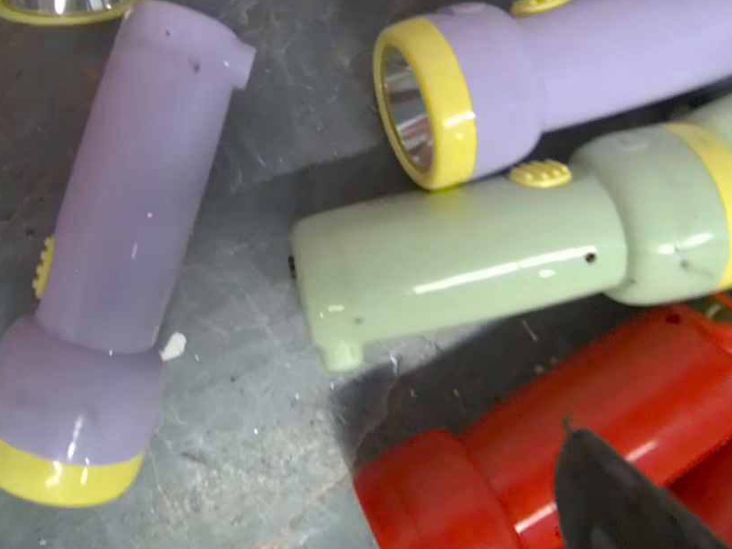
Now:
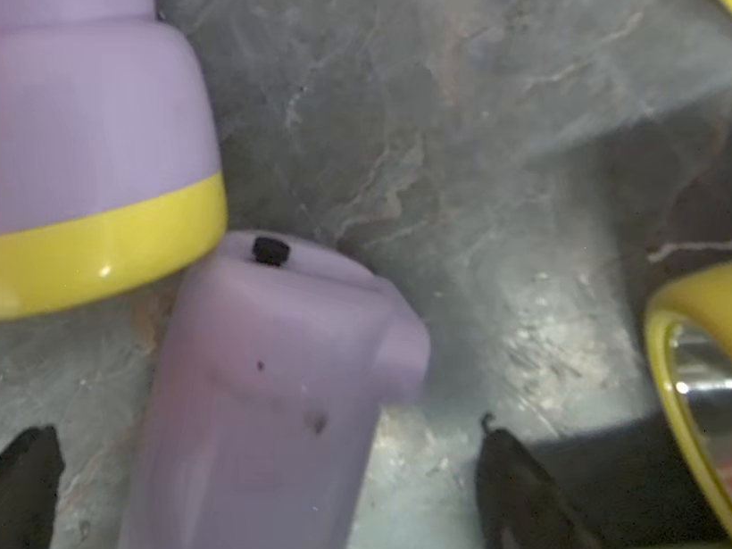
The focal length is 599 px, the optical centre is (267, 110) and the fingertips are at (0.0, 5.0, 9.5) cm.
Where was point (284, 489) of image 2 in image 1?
[175, 103]
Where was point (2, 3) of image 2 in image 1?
out of view
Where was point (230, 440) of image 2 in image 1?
[148, 77]
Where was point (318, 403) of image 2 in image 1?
[196, 55]
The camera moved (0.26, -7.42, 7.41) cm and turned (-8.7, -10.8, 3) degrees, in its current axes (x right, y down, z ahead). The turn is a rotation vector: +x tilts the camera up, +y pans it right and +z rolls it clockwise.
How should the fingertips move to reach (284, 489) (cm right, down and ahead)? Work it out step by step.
In image 1: (175, 103)
Lens distortion: small
With the camera's turn undone = (175, 103) rotated by (8.7, 10.8, -3) degrees = (286, 13)
Disparity in y = 13 − 489 = -476 px
Pixels from centre = 13 − 110 = -97 px
Depth = (focal length × move down − pixels from centre × move ahead) ÷ disparity = (599 × (-7.42) − (-97) × 7.41) ÷ (-476) = (-4444.58 − (-718.77)) ÷ (-476) = -3725.81 ÷ (-476) = 7.8 cm
Right of the camera ≈ 0.2 cm
Down from the camera ≈ 4.6 cm
Offset = (right, down, depth) − fingertips = (0.2, 4.6, 7.8) − (0.0, 5.0, 9.5) = (0.2, -0.4, -1.7) cm
Between the fingers? maybe
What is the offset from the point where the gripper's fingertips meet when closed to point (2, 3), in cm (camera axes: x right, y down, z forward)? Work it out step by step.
In image 1: out of view, so can't triangulate
Depth ≈ 7.8 cm
Right of the camera = (x − centre x) × depth ÷ focal length = (2 − 267) × 7.8 ÷ 599 = -3.5 cm
Down from the camera = (y − centre y) × depth ÷ focal length = (3 − 110) × 7.8 ÷ 599 = -1.4 cm
Offset = (right, down, depth) − fingertips = (-3.5, -1.4, 7.8) − (0.0, 5.0, 9.5) = (-3.5, -6.4, -1.7) cm
Between the fingers? no
